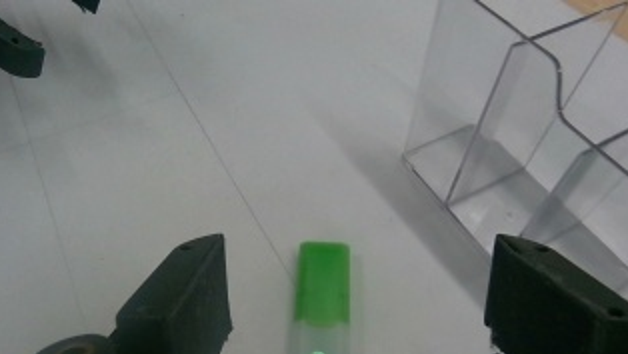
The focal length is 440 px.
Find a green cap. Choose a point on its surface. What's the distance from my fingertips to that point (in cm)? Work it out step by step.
Where the fingertips would meet: at (353, 265), depth ≈ 11.2 cm
Green cap: at (325, 257), depth ≈ 19.8 cm
Ahead = object depth − fingertip depth = 19.8 − 11.2 = 8.6 cm
Right of the fingertips ≈ -0.6 cm
Down from the fingertips ≈ 0.1 cm
Straight-line distance = √(ahead² + right² + down²) = √(8.6² + (-0.6)² + 0.1²) = 8.6 cm
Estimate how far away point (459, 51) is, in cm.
17.2
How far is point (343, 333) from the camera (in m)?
0.180
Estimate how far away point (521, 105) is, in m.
0.155
